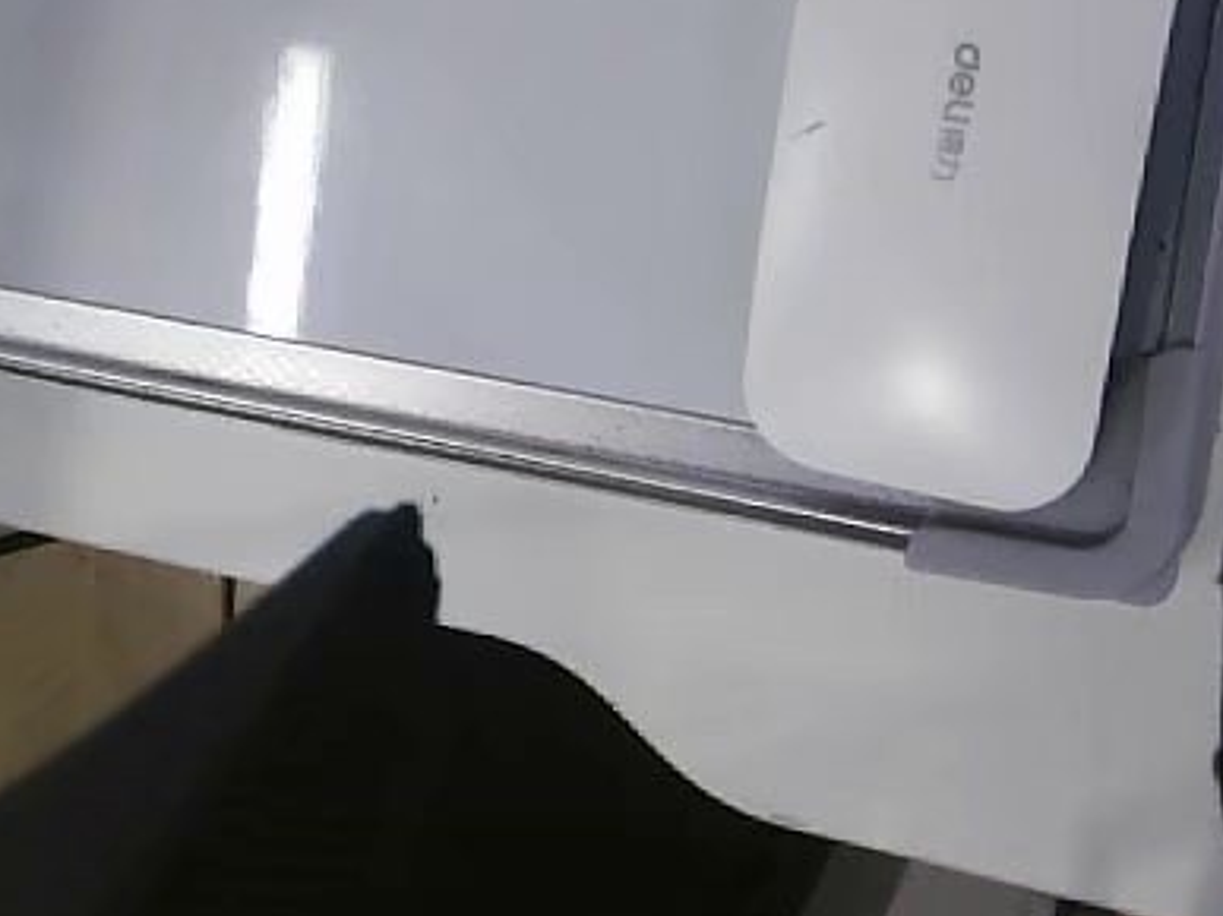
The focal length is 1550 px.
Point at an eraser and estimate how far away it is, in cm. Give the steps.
Position in the image: (981, 96)
Opposite edges: (788, 61), (1151, 130)
Apparent size = √((1151 − 788)² + (130 − 61)²) = 369 px
Real size ≈ 6.1 cm
Depth = focal length × real size / apparent size = 1550 × 6.1 / 369 = 25.6 cm
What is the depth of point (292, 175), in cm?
31.9
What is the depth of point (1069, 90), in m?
0.250
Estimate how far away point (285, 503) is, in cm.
33.5
